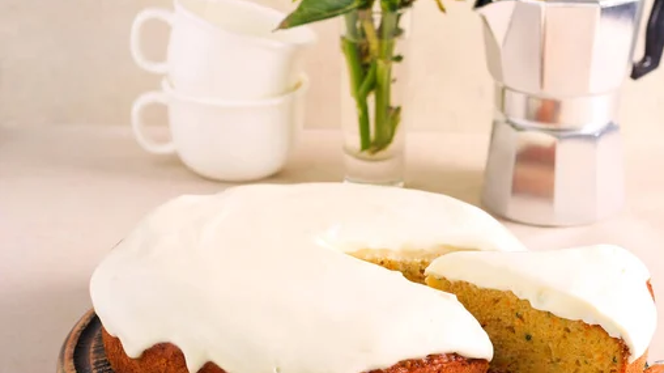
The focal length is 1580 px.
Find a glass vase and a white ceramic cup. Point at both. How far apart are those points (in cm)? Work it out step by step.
Glass vase: pixel (374, 94), depth ≈ 108.2 cm
White ceramic cup: pixel (225, 47), depth ≈ 106.8 cm
Offset across the image ≈ 10.5 cm
Depth offset = 108.2 − 106.8 = 1.4 cm
Distance = √(offset across the image² + depth offset²) = √(10.5² + 1.4²) = 10.6 cm
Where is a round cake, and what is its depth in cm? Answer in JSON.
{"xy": [298, 309], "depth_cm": 81.1}
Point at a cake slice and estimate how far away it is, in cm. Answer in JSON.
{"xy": [560, 316], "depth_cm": 83.5}
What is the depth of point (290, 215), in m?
0.896
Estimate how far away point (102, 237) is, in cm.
105.2
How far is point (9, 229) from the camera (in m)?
1.053
